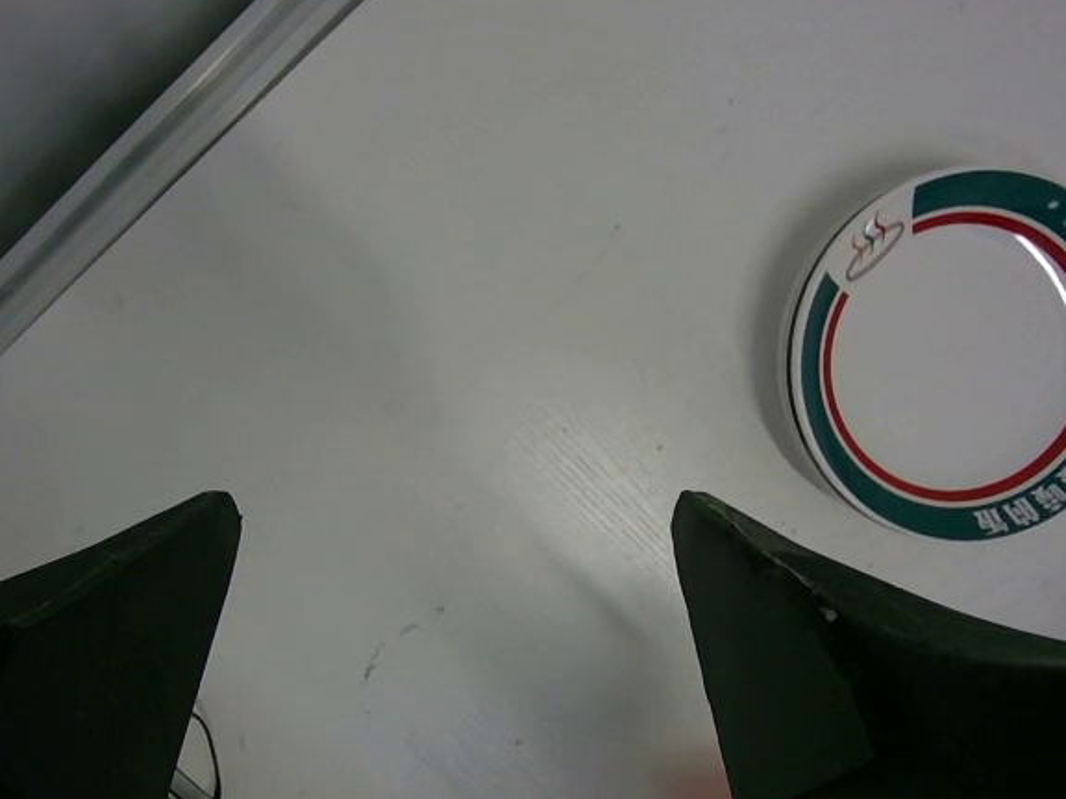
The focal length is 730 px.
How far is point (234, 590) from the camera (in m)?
0.39
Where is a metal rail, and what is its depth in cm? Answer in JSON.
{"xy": [123, 171], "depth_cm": 37.5}
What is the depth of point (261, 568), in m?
0.39
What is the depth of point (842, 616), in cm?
8.2
